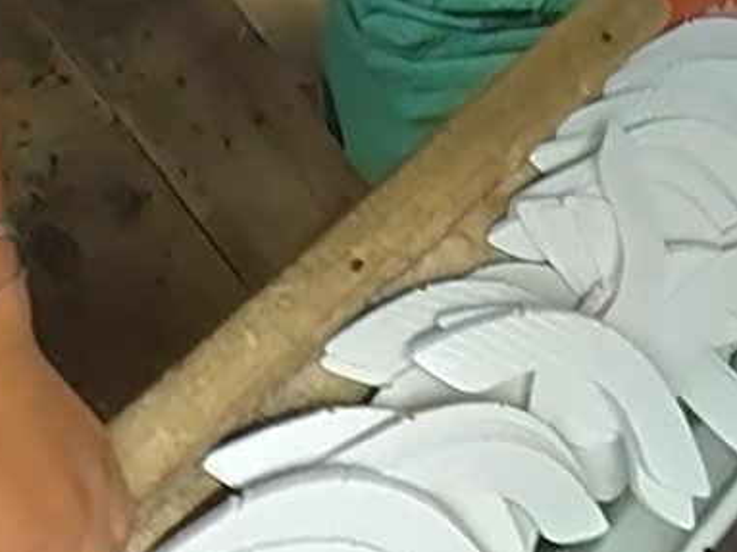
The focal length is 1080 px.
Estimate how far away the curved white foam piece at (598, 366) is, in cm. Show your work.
Opposite edges: (412, 351), (708, 491)
Actual size: about 16.3 cm
Size in the image = sqrt((708 - 412)^2 + (491 - 351)^2) = 327 px
Distance = focal length * actual size / size in the image = 1080 * 16.3 / 327 = 53.8 cm
